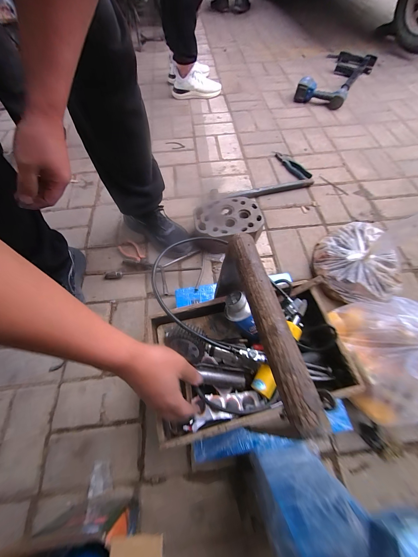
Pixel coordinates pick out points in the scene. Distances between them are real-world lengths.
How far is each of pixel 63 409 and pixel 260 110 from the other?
4.691ft

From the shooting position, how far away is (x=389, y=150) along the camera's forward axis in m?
0.979

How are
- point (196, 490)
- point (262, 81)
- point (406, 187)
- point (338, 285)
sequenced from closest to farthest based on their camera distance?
point (196, 490), point (338, 285), point (406, 187), point (262, 81)

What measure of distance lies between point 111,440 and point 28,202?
0.477m

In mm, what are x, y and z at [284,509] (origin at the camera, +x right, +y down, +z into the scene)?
(94, 287, 279)

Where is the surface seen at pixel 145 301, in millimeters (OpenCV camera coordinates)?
(-179, 66, 636)

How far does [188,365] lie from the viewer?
312 mm

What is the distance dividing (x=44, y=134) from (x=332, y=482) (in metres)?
0.591

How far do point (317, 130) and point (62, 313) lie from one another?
1.270 meters

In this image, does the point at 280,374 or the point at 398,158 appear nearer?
the point at 280,374

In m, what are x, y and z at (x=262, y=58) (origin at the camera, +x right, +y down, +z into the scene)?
(0.343, -1.422, 1.452)

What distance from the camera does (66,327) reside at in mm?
214

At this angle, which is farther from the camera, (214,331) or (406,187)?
(406,187)

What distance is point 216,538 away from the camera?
15.98 inches

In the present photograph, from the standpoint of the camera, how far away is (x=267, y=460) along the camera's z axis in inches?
14.81

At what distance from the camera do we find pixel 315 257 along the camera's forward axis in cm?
66.9

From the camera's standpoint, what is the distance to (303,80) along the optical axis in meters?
1.122

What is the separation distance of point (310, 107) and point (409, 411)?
52.62 inches

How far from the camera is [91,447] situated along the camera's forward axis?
1.526 ft

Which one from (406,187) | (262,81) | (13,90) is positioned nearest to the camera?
(13,90)

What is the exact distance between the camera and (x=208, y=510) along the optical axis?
1.394ft

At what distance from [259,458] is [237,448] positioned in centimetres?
4.3

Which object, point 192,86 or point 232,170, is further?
point 192,86
